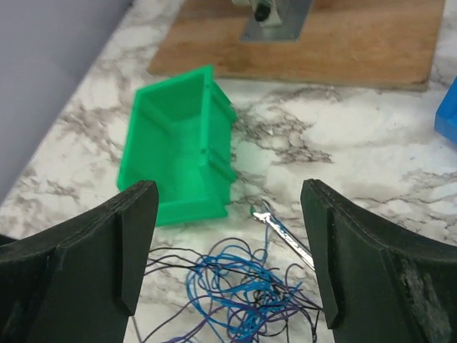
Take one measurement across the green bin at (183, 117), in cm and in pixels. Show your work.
Physical span ≈ 18.3 cm
Edge pixels: (176, 77), (176, 223)
Span in pixels = 223 − 77 = 146 px
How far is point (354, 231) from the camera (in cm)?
8.5
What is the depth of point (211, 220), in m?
0.395
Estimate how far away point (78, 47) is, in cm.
71.7
